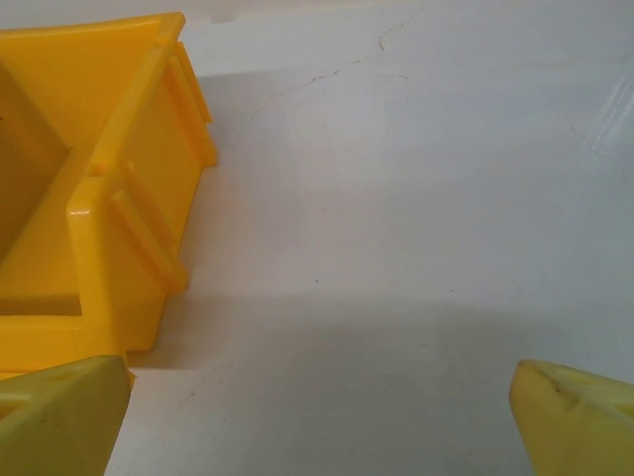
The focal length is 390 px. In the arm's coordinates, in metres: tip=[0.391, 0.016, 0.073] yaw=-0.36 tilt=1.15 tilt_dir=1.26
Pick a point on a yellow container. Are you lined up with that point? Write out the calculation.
Yellow container: at (106, 148)
Spot straight below the gripper: (337, 435)
Gap right in the image ≈ -0.072 m
Gap up in the image ≈ 0.075 m
Image right, in the arm's axes = (cos(yaw), sin(yaw)) = (cos(-0.36), sin(-0.36)) = (0.936, -0.352)
Image up, in the arm's axes = (-sin(yaw), cos(yaw)) = (0.352, 0.936)
Move = gap right × image right + gap up × image up = -0.072 × (0.936, -0.352) + 0.075 × (0.352, 0.936) = (-0.041, 0.096) m
Goal = tip + move = (0.391, 0.016) + (-0.041, 0.096) = (0.350, 0.112) m
Length of the move = √((-0.041)² + 0.096²) = 0.104 m
Lined up (within 0.02 m)? 0.104 ≥ 0.02, so no
